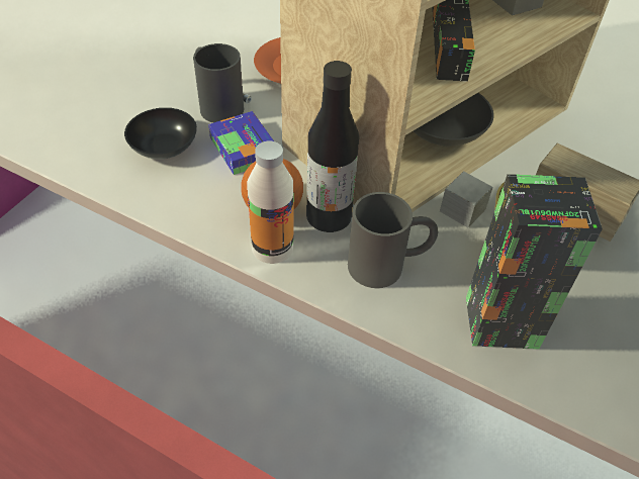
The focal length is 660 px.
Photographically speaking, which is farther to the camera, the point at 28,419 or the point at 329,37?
the point at 329,37

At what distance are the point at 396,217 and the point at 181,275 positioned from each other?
1237 millimetres

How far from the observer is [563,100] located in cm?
102.4

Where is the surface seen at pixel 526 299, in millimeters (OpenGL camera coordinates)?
(211, -61, -683)

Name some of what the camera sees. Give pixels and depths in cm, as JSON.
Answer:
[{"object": "cube", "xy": [465, 199], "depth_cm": 84.2}, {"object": "box", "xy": [239, 139], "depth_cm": 93.0}, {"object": "mug", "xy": [218, 83], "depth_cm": 93.6}]

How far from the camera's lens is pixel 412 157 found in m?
0.94

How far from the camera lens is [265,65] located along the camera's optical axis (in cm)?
107.4

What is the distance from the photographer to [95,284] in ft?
6.19

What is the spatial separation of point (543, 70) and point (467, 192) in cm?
30.9

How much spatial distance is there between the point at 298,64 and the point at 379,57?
157 mm

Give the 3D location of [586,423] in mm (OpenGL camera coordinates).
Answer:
(277, -191, -698)

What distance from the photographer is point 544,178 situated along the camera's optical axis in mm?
637

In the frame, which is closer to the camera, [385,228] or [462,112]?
[385,228]

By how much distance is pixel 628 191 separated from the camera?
2.702 feet

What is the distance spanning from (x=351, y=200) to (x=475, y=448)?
1.01m

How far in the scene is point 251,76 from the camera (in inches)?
42.19

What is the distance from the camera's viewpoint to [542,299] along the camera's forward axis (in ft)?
2.24

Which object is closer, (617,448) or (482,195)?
(617,448)
